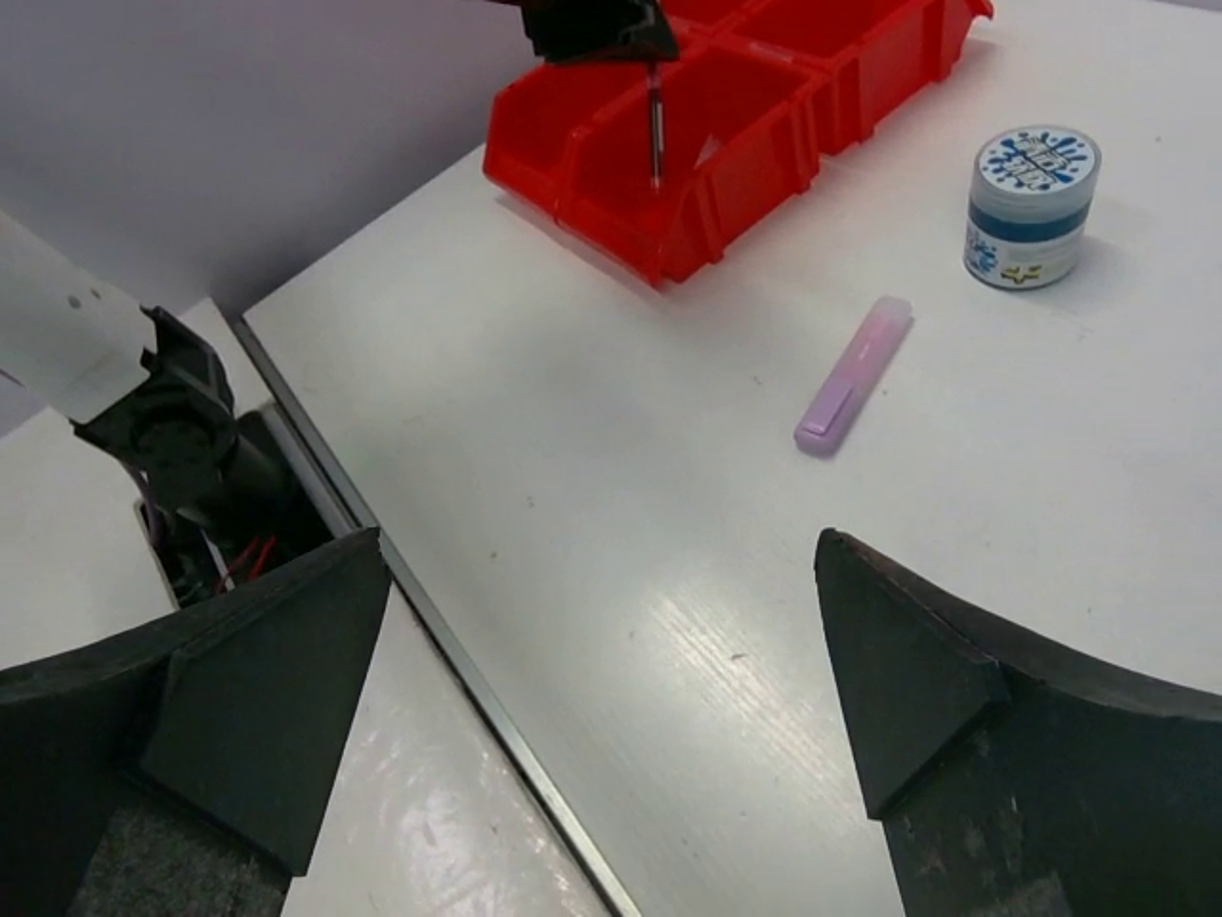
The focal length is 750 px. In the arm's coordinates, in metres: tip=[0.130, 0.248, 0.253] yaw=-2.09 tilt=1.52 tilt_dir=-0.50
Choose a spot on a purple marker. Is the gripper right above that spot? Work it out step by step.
Purple marker: pixel (825, 425)
Where the gripper would land: (779, 805)
Offset right in the image: about 0.050 m
Offset up in the image: about 0.191 m
Image right, in the arm's axes = (cos(yaw), sin(yaw)) = (cos(-2.09), sin(-2.09)) = (-0.496, -0.868)
Image up, in the arm's axes = (-sin(yaw), cos(yaw)) = (0.868, -0.496)
Move = offset right * image right + offset up * image up = 0.050 * (-0.496, -0.868) + 0.191 * (0.868, -0.496) = (0.141, -0.138) m
New position = tip + move = (0.130, 0.248) + (0.141, -0.138) = (0.271, 0.110) m
Distance to move = sqrt(0.141^2 + (-0.138)^2) = 0.197 m
Lined up (within 0.02 m)? 0.197 >= 0.02, so no
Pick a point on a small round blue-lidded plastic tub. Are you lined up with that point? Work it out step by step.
Small round blue-lidded plastic tub: pixel (1037, 172)
Where the gripper would land: (779, 805)
Offset right in the image: about 0.187 m
Offset up in the image: about 0.294 m
Image right, in the arm's axes = (cos(yaw), sin(yaw)) = (cos(-2.09), sin(-2.09)) = (-0.496, -0.868)
Image up, in the arm's axes = (-sin(yaw), cos(yaw)) = (0.868, -0.496)
Move = offset right * image right + offset up * image up = 0.187 * (-0.496, -0.868) + 0.294 * (0.868, -0.496) = (0.162, -0.308) m
New position = tip + move = (0.130, 0.248) + (0.162, -0.308) = (0.292, -0.060) m
Distance to move = sqrt(0.162^2 + (-0.308)^2) = 0.348 m
Lined up (within 0.02 m)? 0.348 >= 0.02, so no
